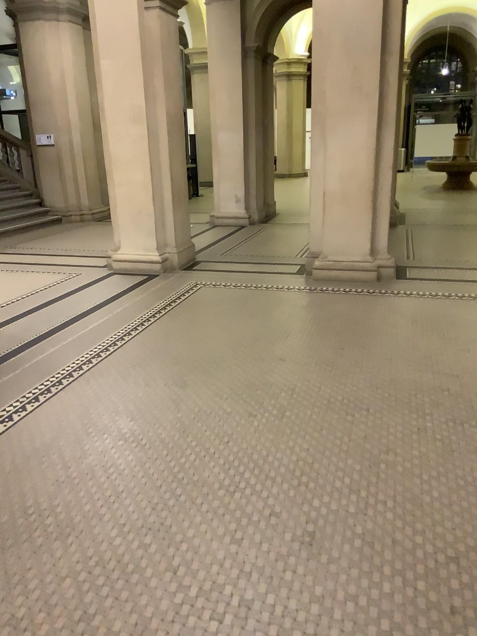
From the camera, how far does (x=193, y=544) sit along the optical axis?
212cm

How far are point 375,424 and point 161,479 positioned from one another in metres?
1.23

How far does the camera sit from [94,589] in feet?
6.28

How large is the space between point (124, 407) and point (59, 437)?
17.3 inches

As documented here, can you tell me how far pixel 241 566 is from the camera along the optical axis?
2.00 metres

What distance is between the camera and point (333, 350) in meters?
4.01

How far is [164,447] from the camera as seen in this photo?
2.81 meters

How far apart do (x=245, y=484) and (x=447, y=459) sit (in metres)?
1.01

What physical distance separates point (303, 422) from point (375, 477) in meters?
0.60

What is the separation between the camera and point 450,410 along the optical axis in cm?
309

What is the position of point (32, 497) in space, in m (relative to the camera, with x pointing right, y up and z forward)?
(-0.95, -0.86, 2.44)

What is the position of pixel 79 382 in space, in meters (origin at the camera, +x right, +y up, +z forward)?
(-1.08, -0.49, 3.60)

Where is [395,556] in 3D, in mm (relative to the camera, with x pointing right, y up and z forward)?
(607, -946, 2029)

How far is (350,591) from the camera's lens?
1.88 m

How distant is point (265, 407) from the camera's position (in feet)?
10.5

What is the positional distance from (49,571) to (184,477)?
74 centimetres

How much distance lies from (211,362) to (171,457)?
1211 millimetres

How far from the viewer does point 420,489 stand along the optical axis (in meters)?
2.40
